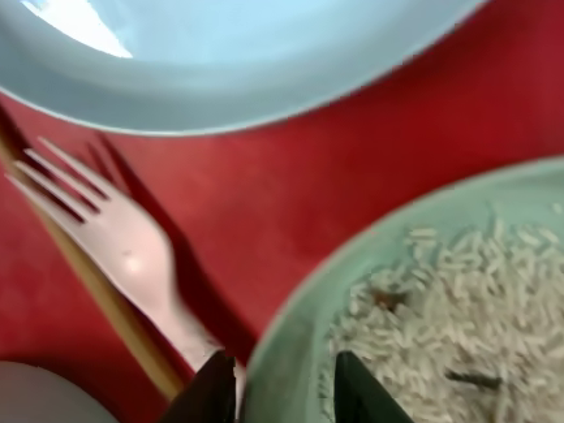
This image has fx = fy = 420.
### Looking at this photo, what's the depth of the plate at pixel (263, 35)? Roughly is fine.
10 centimeters

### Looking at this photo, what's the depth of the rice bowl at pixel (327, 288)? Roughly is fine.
11 centimeters

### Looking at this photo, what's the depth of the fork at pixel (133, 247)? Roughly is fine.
12 centimeters

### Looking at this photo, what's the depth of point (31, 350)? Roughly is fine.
15 centimeters

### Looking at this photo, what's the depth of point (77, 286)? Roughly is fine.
14 centimeters

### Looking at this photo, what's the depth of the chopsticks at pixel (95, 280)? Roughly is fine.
13 centimeters

